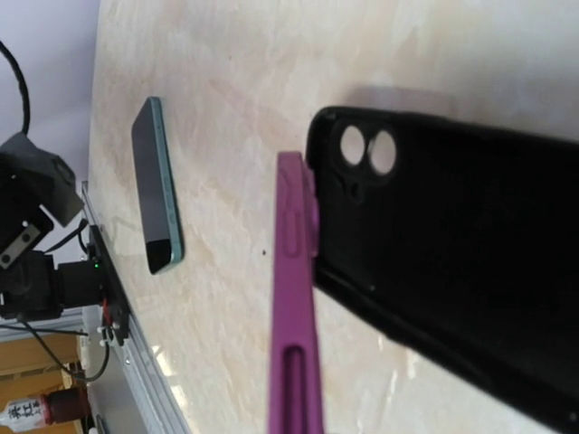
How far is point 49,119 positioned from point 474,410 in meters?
0.717

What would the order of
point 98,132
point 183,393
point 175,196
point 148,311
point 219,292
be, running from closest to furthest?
point 219,292 < point 175,196 < point 183,393 < point 148,311 < point 98,132

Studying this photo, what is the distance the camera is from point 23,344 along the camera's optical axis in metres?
1.533

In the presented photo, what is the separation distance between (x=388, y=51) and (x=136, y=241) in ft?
1.248

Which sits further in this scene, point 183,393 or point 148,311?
point 148,311

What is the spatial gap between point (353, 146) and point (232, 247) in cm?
12.6

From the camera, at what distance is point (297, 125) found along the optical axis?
217 mm

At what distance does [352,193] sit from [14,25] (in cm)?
62.6

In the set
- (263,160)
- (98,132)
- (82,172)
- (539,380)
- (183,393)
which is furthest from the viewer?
(82,172)

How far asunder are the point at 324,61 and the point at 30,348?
5.763 ft

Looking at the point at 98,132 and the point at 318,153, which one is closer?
the point at 318,153

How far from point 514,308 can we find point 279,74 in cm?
15.7

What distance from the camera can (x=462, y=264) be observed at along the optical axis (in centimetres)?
14.0

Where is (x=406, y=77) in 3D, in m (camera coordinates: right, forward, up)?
(0.044, 0.158, 0.050)

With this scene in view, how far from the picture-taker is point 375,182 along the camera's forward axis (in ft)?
0.563

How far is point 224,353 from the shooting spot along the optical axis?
30.8 centimetres

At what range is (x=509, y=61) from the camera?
124 mm

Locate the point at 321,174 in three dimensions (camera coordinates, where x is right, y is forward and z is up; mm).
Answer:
(16, 195, 18)

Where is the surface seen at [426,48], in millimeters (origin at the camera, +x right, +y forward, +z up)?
(49, 150, 58)

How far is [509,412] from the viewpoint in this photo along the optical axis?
0.131m

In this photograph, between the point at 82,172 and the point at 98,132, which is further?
the point at 82,172

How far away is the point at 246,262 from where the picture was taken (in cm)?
27.1

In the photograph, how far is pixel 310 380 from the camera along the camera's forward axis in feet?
0.213
